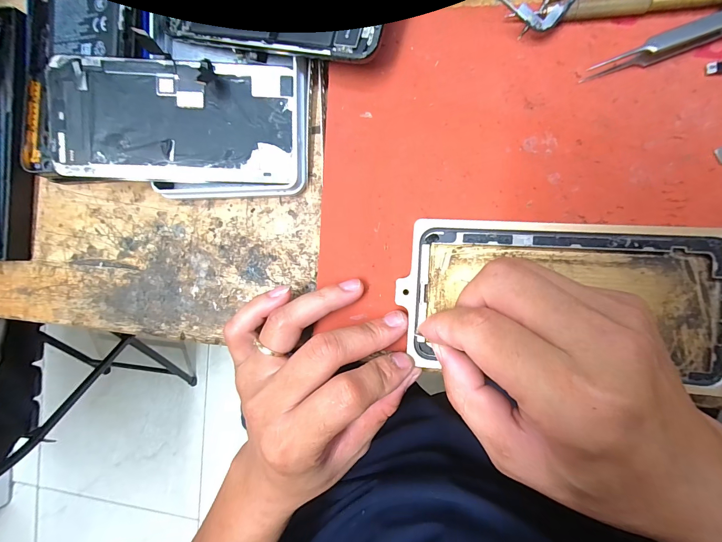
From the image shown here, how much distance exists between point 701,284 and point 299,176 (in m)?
0.228

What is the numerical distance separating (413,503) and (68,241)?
0.344 metres

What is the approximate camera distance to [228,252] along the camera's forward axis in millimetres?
219

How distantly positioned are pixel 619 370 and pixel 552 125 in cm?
13.8

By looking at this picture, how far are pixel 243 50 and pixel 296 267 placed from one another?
14.0 cm

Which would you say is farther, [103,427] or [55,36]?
[103,427]

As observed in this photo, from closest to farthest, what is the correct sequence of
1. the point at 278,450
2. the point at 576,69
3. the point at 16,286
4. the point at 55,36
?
the point at 278,450
the point at 576,69
the point at 55,36
the point at 16,286

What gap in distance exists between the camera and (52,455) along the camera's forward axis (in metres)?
1.022

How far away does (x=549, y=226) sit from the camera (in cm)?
17.8

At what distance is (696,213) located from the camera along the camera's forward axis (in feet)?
0.567

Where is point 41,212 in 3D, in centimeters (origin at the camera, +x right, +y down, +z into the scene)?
(-23.0, -4.2, 23.4)

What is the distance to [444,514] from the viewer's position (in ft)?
0.882

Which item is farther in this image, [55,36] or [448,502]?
[448,502]

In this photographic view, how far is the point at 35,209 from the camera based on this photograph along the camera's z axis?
233 millimetres

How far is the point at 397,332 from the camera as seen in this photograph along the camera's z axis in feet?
0.604

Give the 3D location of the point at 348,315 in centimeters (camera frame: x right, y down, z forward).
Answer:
(-0.8, 2.8, 20.3)

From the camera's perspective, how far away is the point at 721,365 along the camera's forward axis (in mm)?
165

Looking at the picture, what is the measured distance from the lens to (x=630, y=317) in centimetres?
13.0

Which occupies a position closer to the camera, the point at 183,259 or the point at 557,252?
the point at 557,252

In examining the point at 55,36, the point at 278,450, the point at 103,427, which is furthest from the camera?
the point at 103,427

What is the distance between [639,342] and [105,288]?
0.991ft

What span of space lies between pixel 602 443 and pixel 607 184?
0.139 m

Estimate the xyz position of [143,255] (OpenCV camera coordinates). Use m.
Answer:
(-0.151, -0.011, 0.226)
